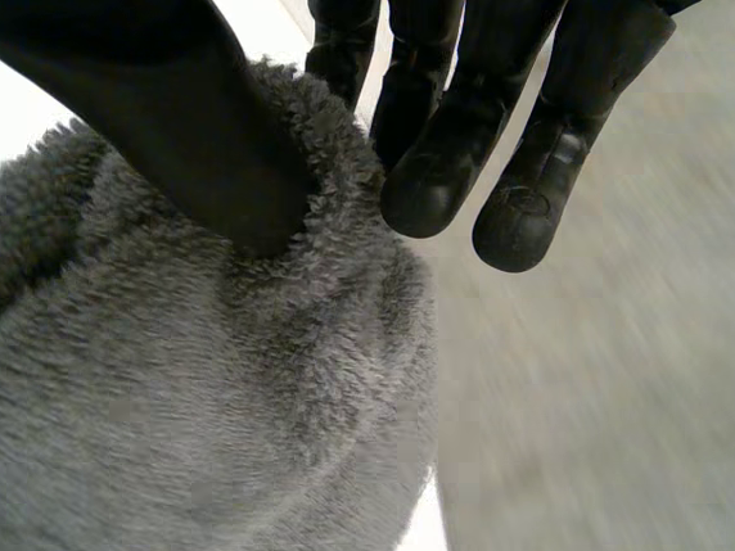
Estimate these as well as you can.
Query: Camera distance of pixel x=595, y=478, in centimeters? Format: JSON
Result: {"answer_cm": 53.6}
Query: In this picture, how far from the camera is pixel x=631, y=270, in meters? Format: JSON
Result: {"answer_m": 0.608}
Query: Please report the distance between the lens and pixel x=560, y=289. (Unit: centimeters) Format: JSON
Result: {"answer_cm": 63.7}
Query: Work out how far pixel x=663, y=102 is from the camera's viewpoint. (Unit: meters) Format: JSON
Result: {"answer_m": 0.680}
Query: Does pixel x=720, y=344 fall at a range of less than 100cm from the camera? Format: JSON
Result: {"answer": true}
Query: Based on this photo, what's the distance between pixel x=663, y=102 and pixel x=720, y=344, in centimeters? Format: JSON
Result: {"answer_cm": 33.7}
